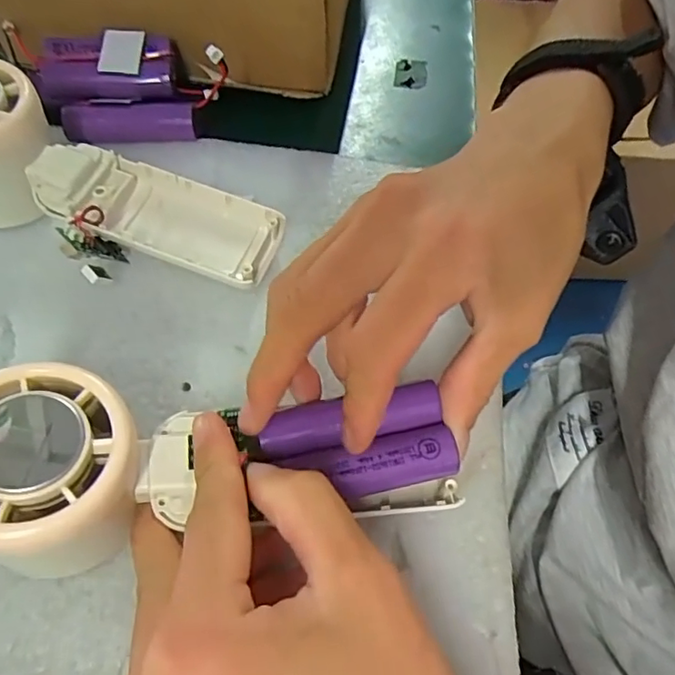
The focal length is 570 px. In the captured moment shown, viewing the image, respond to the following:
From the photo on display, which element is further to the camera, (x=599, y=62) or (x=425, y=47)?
(x=425, y=47)

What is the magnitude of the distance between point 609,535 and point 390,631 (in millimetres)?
220

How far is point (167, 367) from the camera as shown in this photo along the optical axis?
23.8cm

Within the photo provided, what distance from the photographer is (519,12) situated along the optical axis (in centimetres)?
107.1

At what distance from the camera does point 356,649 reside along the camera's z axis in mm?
134

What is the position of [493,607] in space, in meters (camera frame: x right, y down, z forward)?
(0.053, 0.092, 0.194)

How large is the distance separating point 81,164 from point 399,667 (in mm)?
233

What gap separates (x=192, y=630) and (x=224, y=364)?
0.126m

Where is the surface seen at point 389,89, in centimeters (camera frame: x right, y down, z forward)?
(3.2, -15.3, 35.2)

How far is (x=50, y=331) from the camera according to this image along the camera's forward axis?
0.243 m

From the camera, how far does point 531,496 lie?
0.339 m

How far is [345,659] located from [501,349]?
107mm

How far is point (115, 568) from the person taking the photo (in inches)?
7.74

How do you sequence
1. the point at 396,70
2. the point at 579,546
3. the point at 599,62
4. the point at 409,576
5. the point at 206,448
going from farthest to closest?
the point at 396,70, the point at 579,546, the point at 599,62, the point at 409,576, the point at 206,448

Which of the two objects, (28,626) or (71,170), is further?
(71,170)

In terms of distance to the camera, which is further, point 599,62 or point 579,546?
point 579,546

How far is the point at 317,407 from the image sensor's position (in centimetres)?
20.2

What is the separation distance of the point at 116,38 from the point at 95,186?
10.0 centimetres

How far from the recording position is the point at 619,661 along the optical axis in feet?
0.960

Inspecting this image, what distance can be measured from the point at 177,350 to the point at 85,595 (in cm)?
9.7

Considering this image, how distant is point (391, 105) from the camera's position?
1.127 ft

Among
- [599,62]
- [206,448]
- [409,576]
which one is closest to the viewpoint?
[206,448]

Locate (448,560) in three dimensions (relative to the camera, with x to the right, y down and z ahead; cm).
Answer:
(4.0, 8.0, 20.3)
